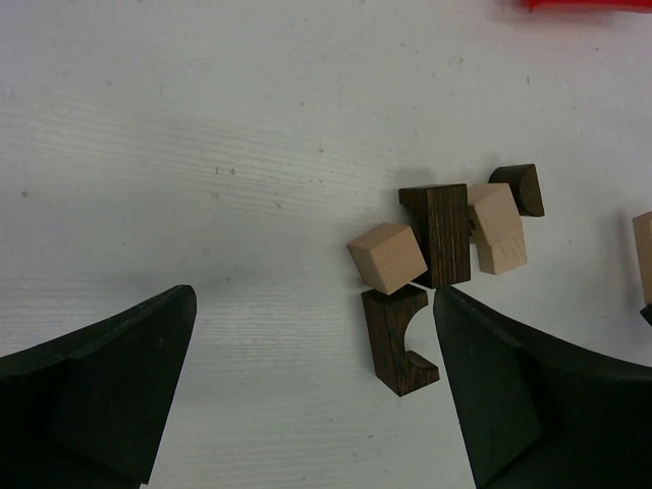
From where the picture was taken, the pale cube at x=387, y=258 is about twenty-two centimetres away.
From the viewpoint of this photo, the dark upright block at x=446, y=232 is twenty-three centimetres away.
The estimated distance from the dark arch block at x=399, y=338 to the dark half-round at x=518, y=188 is twelve centimetres.
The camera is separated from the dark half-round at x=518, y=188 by twenty-five centimetres.
